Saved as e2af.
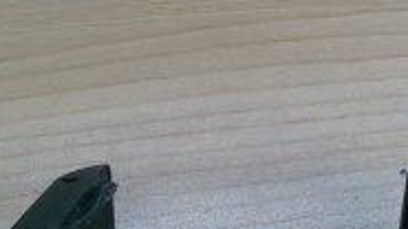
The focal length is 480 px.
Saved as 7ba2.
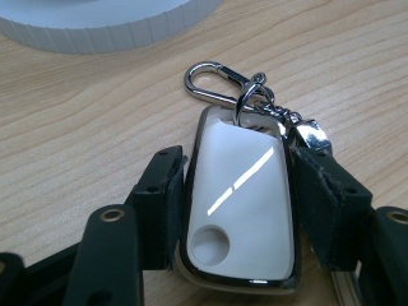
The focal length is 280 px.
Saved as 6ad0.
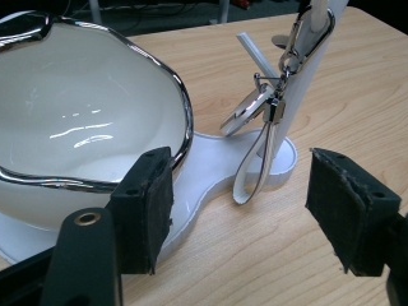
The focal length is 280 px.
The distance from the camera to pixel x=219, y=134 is 287 millimetres.
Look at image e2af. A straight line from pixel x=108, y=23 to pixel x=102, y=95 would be 28 millimetres long.
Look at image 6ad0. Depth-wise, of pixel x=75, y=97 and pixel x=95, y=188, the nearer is pixel x=95, y=188.
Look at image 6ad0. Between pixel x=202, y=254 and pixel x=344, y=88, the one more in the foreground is pixel x=202, y=254.
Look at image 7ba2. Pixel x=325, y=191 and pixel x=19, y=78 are 154 millimetres apart.
